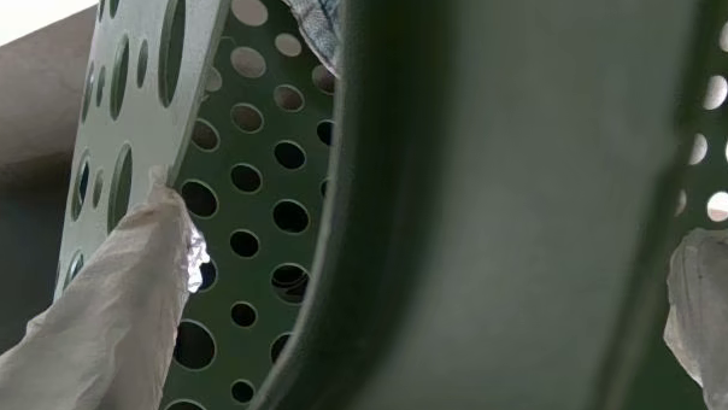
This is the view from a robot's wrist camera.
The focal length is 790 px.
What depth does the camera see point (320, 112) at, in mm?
364
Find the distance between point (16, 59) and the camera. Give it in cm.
48.3
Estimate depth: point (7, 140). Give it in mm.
535
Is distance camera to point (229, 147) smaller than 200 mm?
no
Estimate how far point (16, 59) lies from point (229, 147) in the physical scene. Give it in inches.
9.5
